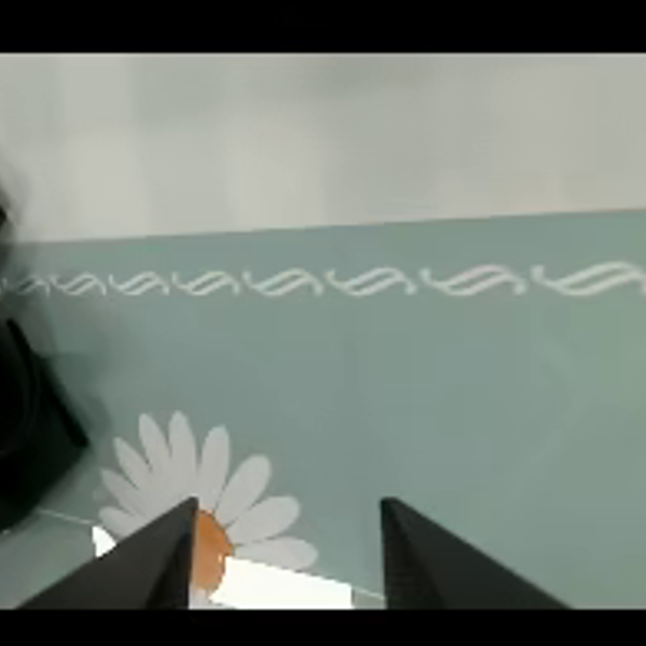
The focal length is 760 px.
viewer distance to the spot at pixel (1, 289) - 37.6 centimetres
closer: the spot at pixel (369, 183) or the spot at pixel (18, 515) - the spot at pixel (369, 183)
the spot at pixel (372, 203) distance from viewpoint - 25.8 centimetres
